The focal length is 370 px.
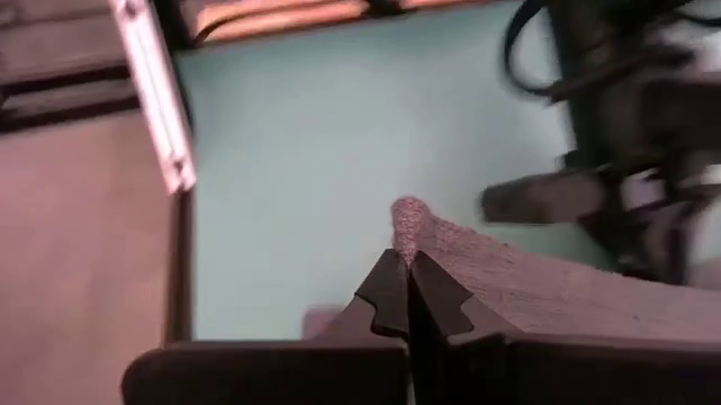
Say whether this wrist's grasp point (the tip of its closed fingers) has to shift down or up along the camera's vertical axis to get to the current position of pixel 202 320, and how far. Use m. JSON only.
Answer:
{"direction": "down", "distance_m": 0.056}

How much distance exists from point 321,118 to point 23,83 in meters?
0.29

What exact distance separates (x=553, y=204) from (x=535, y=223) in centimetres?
1.4

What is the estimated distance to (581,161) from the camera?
22.5 centimetres

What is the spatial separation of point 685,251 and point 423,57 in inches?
10.37

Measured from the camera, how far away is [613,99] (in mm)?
196

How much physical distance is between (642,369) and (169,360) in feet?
0.14

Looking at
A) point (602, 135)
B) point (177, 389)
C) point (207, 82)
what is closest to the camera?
point (177, 389)

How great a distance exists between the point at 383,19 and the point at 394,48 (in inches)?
1.81

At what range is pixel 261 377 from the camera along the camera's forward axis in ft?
0.11

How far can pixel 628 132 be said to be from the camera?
196 millimetres

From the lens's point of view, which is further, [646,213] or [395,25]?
[395,25]

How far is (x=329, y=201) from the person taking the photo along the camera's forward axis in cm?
28.1

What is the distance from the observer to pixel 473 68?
354mm

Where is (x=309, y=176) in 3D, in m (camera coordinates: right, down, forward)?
(-0.043, -0.023, 0.294)

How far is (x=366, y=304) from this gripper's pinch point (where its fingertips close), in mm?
40

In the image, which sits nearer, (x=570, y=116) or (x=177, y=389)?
(x=177, y=389)

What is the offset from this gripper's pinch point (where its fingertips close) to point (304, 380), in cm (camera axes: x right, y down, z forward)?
(-1.6, -0.2, -7.5)

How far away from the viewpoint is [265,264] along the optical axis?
25.5 centimetres

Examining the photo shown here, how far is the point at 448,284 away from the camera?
80 mm

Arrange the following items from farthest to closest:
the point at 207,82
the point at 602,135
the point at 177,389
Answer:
the point at 207,82, the point at 602,135, the point at 177,389

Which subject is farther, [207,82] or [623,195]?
[207,82]

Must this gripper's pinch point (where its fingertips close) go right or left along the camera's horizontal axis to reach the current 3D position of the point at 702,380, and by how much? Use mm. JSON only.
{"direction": "right", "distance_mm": 21}

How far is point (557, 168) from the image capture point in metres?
0.29

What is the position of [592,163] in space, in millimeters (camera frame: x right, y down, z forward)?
(139, -25, 218)

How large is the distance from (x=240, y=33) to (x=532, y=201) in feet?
1.07

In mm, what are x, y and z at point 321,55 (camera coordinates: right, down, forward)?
(-41, -149, 363)
